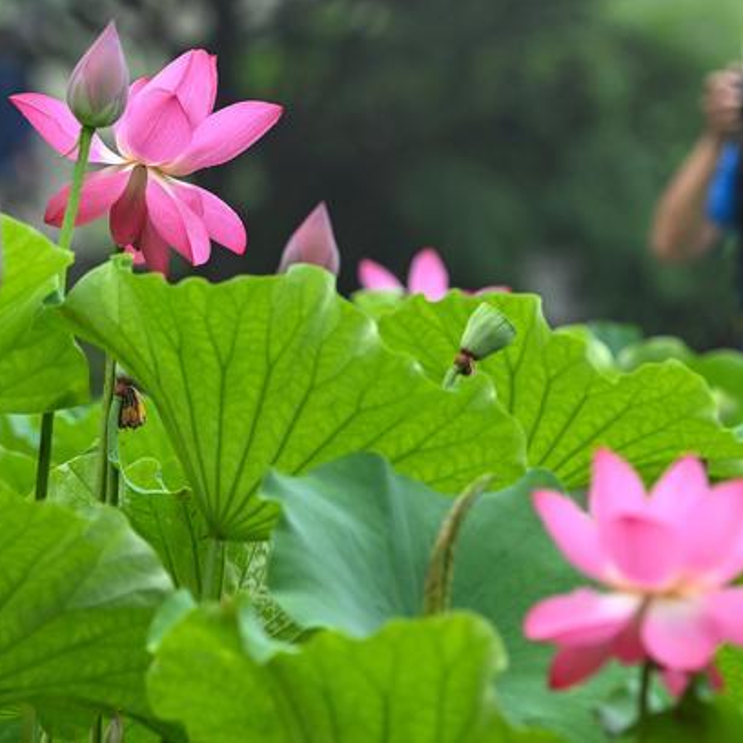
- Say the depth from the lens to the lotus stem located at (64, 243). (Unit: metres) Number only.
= 3.11
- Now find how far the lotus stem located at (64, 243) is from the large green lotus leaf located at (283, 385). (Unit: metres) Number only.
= 0.25
